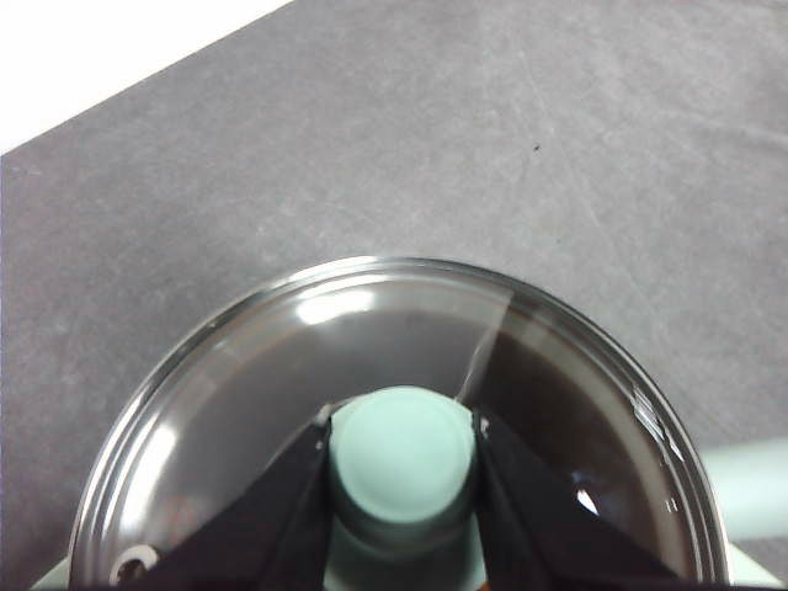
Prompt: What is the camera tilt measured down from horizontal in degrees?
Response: 57

